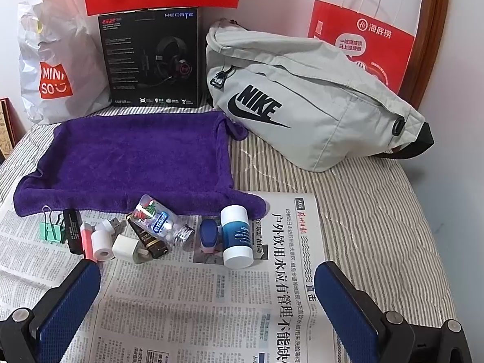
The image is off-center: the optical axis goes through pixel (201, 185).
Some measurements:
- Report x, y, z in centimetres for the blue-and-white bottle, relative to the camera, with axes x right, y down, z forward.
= (3.5, 5.6, 29.1)
